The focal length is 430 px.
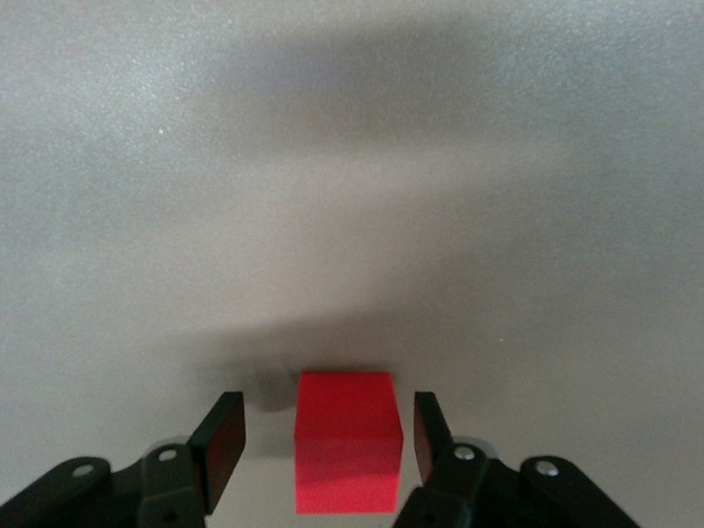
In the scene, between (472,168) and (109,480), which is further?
(472,168)

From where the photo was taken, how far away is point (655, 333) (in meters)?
0.162

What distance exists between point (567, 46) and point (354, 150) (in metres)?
0.069

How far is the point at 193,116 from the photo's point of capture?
126mm

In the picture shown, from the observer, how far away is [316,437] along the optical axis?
0.134 meters

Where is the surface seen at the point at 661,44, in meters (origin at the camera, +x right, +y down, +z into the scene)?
(0.090, -0.066, 0.124)

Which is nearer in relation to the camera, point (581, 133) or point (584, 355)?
point (581, 133)

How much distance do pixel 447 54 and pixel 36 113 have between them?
0.397ft

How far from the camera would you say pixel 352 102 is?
0.127m

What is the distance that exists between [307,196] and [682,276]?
138 millimetres

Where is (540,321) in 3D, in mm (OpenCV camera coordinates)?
(69, 20, 158)

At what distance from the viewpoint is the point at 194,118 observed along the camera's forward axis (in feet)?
0.415

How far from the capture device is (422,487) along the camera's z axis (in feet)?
0.303

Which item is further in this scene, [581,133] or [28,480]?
[28,480]

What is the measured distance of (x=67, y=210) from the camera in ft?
0.444

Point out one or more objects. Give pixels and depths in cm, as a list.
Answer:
- bright red cube (347,440): 13.4 cm

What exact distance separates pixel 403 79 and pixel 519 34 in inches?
1.39

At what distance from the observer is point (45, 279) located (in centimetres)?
14.4
